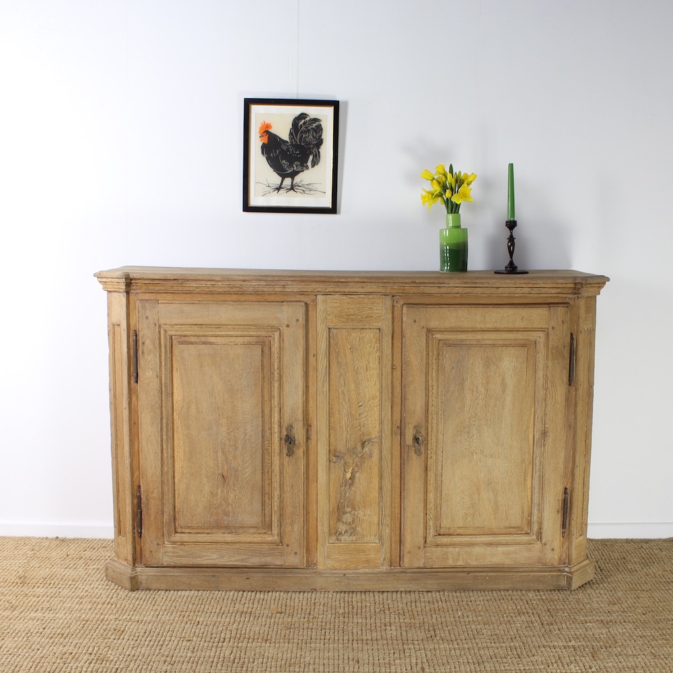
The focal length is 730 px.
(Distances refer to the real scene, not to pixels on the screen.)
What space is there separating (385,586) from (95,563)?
1.11 m

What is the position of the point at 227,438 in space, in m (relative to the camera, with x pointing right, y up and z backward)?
(-0.37, -0.35, -2.49)

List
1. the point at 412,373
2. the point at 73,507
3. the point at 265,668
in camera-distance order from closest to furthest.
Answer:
the point at 265,668, the point at 412,373, the point at 73,507

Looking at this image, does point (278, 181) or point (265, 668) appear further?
point (278, 181)

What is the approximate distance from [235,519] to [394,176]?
55.8 inches

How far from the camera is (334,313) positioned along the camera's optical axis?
244 cm

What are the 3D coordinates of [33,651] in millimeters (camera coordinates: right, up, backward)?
(-909, -946, -2184)

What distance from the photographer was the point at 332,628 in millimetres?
2309

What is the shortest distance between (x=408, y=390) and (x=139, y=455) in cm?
95

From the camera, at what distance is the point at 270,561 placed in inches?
99.4

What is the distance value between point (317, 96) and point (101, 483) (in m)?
1.77

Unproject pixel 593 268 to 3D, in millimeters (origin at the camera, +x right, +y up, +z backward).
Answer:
(1025, 273, -2900)

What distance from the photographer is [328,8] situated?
2.76m

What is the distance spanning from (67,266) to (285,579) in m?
1.47

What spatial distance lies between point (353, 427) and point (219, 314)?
596 millimetres

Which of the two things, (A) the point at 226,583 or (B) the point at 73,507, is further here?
(B) the point at 73,507

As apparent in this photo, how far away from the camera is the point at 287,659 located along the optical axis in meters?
2.14

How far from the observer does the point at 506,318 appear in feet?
8.05

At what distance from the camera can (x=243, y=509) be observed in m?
2.51

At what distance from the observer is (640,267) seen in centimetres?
291

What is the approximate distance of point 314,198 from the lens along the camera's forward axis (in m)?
2.82

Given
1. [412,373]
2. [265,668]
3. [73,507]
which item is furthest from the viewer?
[73,507]

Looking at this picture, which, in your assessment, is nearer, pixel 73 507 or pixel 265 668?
pixel 265 668
